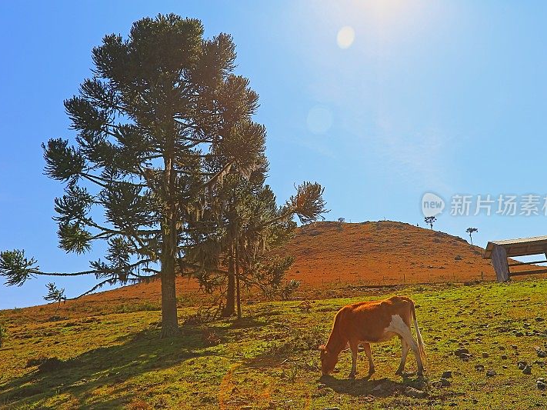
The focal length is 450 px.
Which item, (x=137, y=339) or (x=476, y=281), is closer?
(x=137, y=339)

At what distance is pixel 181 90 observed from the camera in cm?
2138

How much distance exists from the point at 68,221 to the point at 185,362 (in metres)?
8.55

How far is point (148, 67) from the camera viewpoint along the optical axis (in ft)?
70.4

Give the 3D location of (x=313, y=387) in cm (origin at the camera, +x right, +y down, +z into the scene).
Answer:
(91, 414, 1021)

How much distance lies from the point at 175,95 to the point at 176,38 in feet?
9.65

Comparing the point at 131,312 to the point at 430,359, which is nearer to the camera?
the point at 430,359

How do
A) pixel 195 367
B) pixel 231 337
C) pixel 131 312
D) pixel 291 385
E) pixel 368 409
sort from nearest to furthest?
pixel 368 409 < pixel 291 385 < pixel 195 367 < pixel 231 337 < pixel 131 312

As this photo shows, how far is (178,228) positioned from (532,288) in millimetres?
17725

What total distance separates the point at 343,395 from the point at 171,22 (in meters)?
19.7

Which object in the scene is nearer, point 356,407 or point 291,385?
point 356,407

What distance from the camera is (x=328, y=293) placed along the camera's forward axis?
4017cm

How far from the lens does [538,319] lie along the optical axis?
14.5m

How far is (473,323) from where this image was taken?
606 inches

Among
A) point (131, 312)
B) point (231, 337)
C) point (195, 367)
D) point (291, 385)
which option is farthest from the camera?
point (131, 312)

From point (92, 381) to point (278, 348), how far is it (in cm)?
563

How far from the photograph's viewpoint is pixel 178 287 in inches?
2485

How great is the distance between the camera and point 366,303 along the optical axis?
11.5m

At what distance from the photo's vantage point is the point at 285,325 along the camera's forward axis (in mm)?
20165

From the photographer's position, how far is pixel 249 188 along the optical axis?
23663mm

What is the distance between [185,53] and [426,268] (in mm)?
51620

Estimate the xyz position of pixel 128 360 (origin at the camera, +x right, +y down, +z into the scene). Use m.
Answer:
(-5.11, 5.50, 16.07)

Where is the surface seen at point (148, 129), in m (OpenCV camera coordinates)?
(-5.71, -3.43, 20.66)
